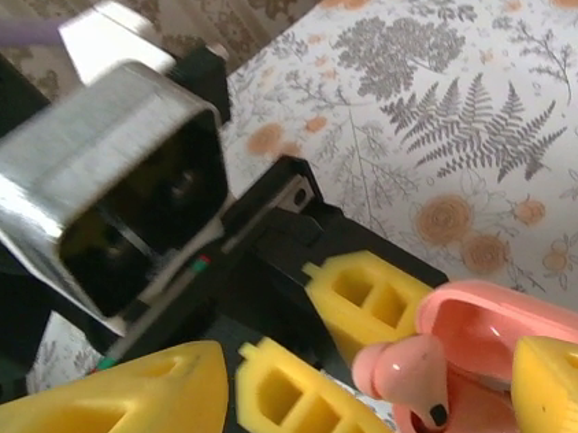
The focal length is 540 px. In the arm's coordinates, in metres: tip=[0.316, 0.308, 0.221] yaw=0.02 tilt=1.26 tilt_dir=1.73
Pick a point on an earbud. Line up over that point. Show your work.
Earbud: at (403, 372)
Where the gripper would land: (424, 417)
Error right in the picture ≈ -0.001 m
Error up in the picture ≈ 0.007 m
Picture right, in the arm's axes = (cos(yaw), sin(yaw)) = (cos(0.02), sin(0.02)) = (1.000, 0.020)
Picture up, in the arm's axes = (-sin(yaw), cos(yaw)) = (-0.020, 1.000)
Move = error right × picture right + error up × picture up = -0.001 × (1.000, 0.020) + 0.007 × (-0.020, 1.000) = (-0.001, 0.007) m
Target = tip + move = (0.316, 0.308) + (-0.001, 0.007) = (0.315, 0.315) m
Length of the move = √((-0.001)² + 0.007²) = 0.007 m
Lined up to begin with (within 0.02 m)? 0.007 < 0.02, so yes
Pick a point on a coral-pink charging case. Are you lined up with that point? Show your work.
Coral-pink charging case: at (478, 318)
Where the gripper would land: (424, 417)
Error right in the picture ≈ 0.016 m
Error up in the picture ≈ 0.018 m
Picture right, in the arm's axes = (cos(yaw), sin(yaw)) = (cos(0.02), sin(0.02)) = (1.000, 0.020)
Picture up, in the arm's axes = (-sin(yaw), cos(yaw)) = (-0.020, 1.000)
Move = error right × picture right + error up × picture up = 0.016 × (1.000, 0.020) + 0.018 × (-0.020, 1.000) = (0.016, 0.018) m
Target = tip + move = (0.316, 0.308) + (0.016, 0.018) = (0.332, 0.326) m
Length of the move = √(0.016² + 0.018²) = 0.024 m
Lined up (within 0.02 m)? 0.024 ≥ 0.02, so no
